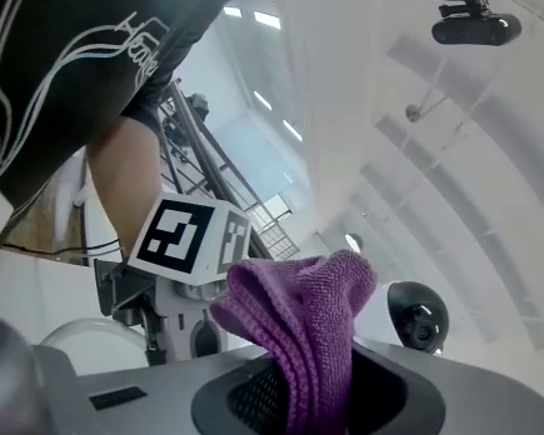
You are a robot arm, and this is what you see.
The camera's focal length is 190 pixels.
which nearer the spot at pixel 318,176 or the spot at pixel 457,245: spot at pixel 457,245
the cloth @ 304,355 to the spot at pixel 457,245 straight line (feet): 15.0
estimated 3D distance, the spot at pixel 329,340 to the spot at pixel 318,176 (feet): 15.4
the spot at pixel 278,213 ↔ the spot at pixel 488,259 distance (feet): 18.2
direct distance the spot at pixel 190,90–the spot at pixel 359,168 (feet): 20.6
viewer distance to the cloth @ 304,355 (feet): 0.2
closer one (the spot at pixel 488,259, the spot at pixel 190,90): spot at pixel 488,259
